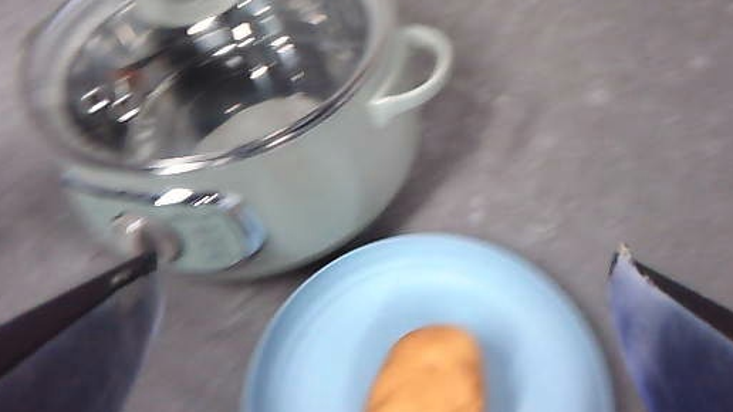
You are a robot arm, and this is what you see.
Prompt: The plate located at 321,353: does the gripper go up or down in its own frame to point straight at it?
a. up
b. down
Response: b

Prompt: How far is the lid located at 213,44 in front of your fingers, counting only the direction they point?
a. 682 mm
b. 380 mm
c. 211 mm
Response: b

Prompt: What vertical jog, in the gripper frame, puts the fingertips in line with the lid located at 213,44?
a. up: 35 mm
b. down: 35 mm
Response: b

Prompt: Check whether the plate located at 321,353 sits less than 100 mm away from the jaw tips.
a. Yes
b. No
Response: b

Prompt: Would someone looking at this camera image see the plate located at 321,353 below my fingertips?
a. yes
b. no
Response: a

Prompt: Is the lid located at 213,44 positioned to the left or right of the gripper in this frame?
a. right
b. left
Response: b

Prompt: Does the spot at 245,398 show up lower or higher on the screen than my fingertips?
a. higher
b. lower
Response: b

